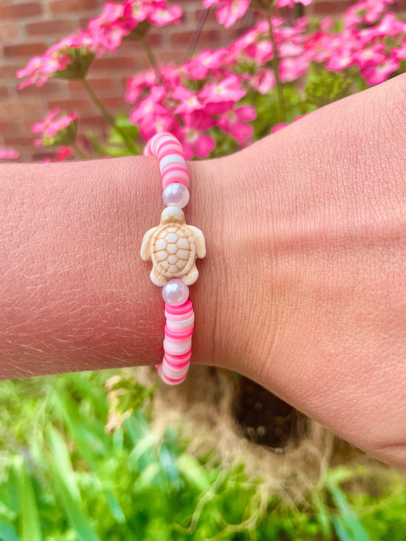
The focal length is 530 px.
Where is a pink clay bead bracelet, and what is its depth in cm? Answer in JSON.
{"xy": [173, 256], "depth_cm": 14.5}
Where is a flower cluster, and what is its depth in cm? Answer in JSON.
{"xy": [190, 109], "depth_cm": 16.7}
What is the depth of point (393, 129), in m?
0.145
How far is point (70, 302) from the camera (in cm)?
14.6
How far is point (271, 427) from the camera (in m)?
0.191
